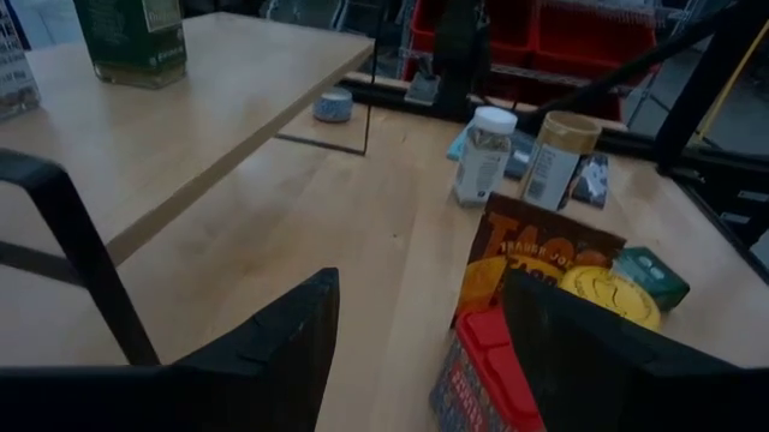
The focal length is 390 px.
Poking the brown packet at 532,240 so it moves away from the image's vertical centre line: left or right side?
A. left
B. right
A. left
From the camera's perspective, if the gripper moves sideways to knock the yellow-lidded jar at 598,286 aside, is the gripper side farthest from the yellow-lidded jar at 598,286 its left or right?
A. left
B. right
A. left
